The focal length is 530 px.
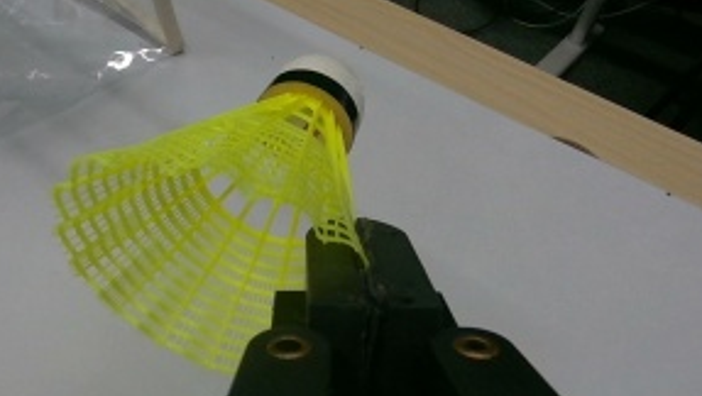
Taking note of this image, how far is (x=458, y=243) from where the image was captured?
10.26 inches

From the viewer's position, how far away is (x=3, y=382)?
0.19 m

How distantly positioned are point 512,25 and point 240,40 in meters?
1.45

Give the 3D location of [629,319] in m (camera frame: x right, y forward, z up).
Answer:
(0.123, 0.243, -0.054)

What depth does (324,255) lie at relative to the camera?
0.10 m

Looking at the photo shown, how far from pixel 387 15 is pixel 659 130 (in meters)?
0.21

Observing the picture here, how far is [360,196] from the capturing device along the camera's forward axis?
27.4 cm

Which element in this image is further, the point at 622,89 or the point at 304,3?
the point at 622,89

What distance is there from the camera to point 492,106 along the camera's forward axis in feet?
1.22

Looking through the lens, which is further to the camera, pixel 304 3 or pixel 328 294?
pixel 304 3

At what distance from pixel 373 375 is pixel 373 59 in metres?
0.30

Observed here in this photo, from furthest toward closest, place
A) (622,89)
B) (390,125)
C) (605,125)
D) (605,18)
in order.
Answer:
(605,18) > (622,89) > (605,125) > (390,125)

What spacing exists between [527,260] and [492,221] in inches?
1.02

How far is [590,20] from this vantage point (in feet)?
4.96

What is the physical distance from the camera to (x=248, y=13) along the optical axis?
376 millimetres

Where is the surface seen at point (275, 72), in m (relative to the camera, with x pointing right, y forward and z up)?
(-0.048, 0.335, 0.078)

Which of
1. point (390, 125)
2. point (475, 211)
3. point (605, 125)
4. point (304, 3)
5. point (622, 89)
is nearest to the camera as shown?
point (475, 211)

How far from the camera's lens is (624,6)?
5.184ft

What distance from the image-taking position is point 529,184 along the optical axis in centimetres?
29.1

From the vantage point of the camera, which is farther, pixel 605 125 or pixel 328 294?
pixel 605 125

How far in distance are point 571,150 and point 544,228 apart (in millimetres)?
63

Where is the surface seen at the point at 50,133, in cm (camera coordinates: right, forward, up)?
(-16.4, 27.8, 3.6)

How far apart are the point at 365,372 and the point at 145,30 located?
326 mm
